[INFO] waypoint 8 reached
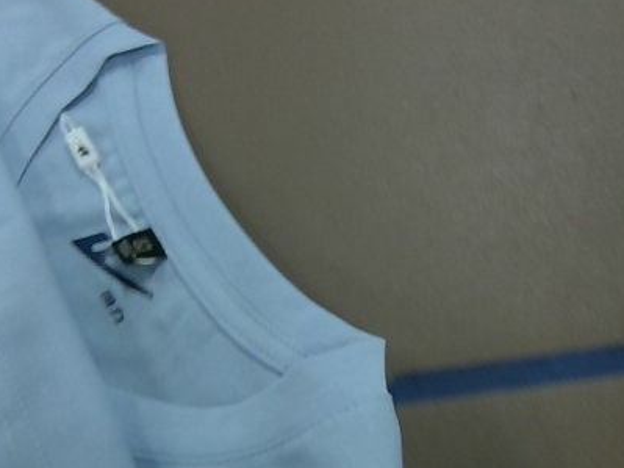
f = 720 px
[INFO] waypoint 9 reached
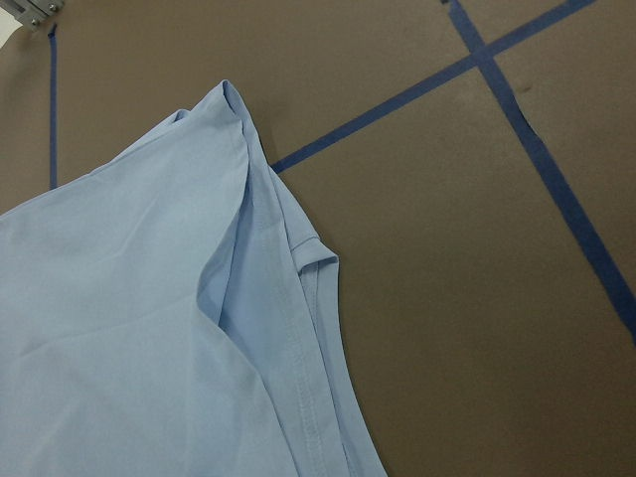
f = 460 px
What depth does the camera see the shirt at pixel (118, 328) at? ~14.0 inches
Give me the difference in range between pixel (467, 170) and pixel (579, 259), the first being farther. ~1.6 inches
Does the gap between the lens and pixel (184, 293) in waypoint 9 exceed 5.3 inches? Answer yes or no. Yes
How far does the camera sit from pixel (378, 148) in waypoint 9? ~11.9 inches
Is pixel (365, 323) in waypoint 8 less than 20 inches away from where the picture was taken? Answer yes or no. Yes
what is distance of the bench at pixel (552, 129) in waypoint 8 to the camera ~10.4 inches
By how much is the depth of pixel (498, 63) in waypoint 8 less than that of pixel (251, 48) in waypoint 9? 4.5 inches
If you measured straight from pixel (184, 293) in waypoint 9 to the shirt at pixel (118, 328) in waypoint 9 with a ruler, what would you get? ~2.6 inches
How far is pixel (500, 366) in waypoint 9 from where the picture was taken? ~9.1 inches
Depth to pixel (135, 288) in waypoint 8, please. ~10.1 inches
